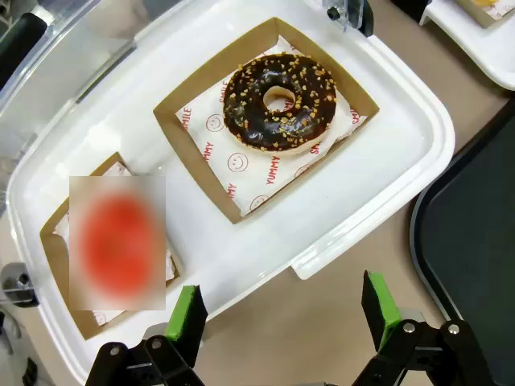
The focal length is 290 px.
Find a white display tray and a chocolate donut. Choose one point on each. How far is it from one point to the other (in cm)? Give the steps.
White display tray: at (323, 215), depth ≈ 22.7 cm
Chocolate donut: at (294, 76), depth ≈ 21.5 cm
Difference in the image plane ≈ 11.1 cm
Depth difference = 22.7 - 21.5 = 1.2 cm
Straight-line distance = sqrt(difference in the image plane^2 + depth difference^2) = sqrt(11.1^2 + 1.2^2) = 11.2 cm
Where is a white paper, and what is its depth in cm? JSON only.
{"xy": [251, 174], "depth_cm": 24.2}
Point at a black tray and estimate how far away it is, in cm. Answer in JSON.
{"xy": [462, 228], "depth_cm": 20.6}
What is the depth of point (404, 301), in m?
0.210
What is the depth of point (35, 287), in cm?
26.2
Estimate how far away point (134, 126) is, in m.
0.283
